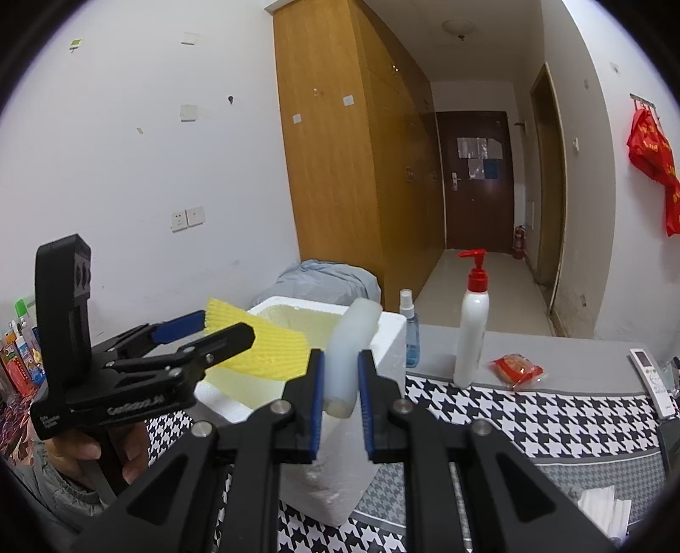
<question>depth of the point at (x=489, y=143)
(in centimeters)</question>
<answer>Approx. 270.1 cm.</answer>
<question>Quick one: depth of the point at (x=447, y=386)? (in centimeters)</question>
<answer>Approx. 35.1 cm.</answer>
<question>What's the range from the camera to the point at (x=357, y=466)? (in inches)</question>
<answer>Approx. 7.0 in.</answer>
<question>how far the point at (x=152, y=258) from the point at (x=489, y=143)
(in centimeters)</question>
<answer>Approx. 383.7 cm.</answer>
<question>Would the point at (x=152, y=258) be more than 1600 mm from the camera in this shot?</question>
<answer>No.</answer>
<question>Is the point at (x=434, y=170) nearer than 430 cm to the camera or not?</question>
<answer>Yes.</answer>
